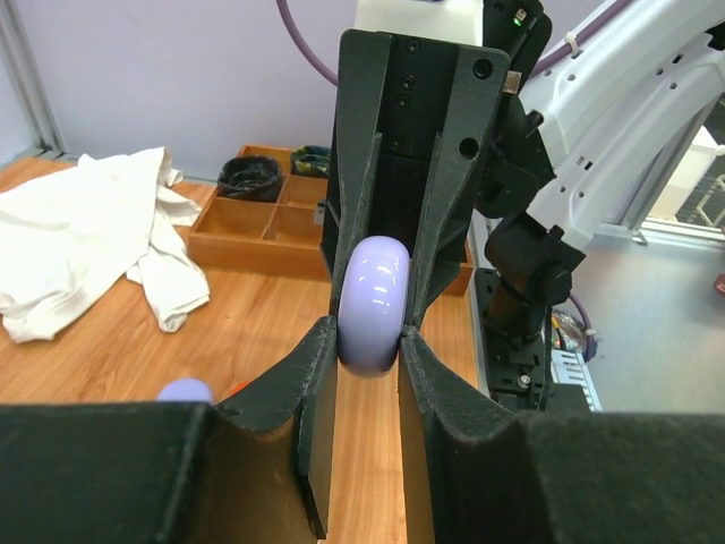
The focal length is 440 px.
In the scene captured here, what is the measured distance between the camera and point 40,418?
1.32 inches

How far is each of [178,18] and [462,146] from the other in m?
0.64

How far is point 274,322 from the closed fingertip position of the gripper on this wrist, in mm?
365

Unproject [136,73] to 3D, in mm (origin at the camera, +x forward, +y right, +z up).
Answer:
(692, -369, 321)

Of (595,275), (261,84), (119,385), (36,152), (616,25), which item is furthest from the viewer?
(36,152)

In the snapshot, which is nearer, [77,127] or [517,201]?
[517,201]

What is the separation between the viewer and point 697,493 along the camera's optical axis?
30 mm

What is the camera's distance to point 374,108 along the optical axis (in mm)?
182

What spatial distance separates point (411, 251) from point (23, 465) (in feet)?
0.65

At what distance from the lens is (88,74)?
2.299ft

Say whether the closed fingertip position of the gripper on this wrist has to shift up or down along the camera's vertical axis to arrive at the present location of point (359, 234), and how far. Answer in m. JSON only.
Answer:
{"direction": "up", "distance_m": 0.035}

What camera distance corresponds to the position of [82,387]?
1.330ft

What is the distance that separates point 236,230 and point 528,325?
1.292ft

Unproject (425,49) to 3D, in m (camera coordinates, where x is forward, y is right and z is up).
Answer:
(0.187, 0.024, 0.096)

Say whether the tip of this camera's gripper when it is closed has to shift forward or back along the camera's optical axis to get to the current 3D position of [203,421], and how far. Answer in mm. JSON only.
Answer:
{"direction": "back", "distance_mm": 116}

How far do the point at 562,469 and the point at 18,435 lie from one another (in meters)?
0.04

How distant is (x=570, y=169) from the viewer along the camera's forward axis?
1.339 ft

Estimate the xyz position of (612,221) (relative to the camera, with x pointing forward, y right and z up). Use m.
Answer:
(0.755, 0.417, 0.093)

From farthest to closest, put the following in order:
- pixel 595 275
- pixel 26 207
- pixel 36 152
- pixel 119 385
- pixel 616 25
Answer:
pixel 36 152 → pixel 595 275 → pixel 26 207 → pixel 119 385 → pixel 616 25

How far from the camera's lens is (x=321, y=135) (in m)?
0.73

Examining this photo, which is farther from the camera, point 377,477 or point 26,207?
point 26,207

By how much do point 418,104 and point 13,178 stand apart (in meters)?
0.72

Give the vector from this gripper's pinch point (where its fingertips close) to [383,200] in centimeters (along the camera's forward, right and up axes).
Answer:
(6.5, 0.8, 5.5)

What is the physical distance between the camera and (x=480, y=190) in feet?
0.99

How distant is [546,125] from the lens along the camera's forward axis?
30.6cm

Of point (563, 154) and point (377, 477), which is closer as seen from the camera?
point (563, 154)

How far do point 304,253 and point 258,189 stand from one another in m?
0.12
